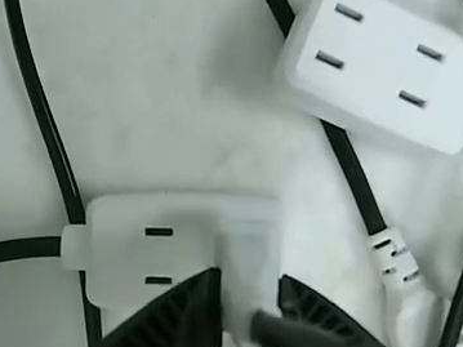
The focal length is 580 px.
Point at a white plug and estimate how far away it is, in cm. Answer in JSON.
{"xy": [366, 66], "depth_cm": 13.7}
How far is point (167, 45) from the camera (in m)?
0.164
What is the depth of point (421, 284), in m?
0.163
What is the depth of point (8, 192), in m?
0.164
